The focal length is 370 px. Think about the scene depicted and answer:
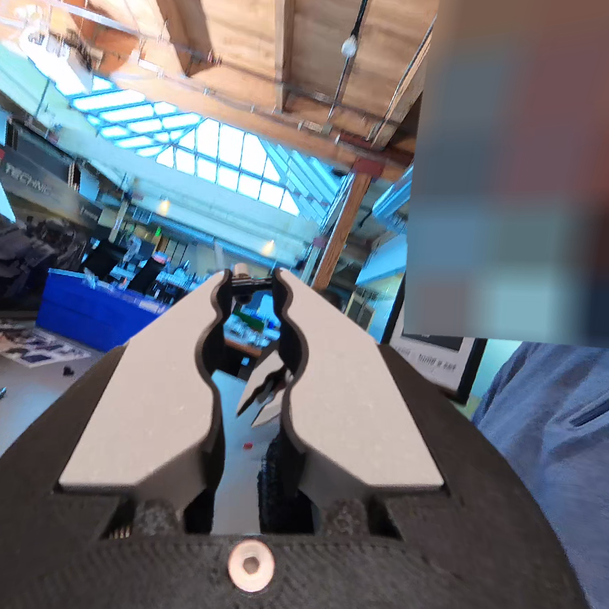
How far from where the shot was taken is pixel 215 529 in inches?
11.19

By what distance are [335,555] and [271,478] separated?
0.15m

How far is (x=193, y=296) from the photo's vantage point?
0.11m

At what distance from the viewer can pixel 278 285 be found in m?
0.12

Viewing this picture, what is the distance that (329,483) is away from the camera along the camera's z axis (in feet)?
0.22

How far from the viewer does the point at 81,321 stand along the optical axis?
0.60 meters

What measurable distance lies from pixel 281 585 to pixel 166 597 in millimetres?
15

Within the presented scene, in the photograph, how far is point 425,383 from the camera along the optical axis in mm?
87

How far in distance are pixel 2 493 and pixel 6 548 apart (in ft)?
0.03

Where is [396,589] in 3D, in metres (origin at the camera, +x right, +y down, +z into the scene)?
(0.011, 0.036, 0.048)

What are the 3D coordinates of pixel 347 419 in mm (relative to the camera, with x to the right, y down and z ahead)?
(8, 23, 76)

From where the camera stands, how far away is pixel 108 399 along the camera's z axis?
7.3cm

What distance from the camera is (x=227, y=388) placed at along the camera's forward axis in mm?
735

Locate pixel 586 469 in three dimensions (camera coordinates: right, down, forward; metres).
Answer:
(0.174, 0.105, 0.257)

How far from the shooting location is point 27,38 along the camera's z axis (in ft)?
11.45
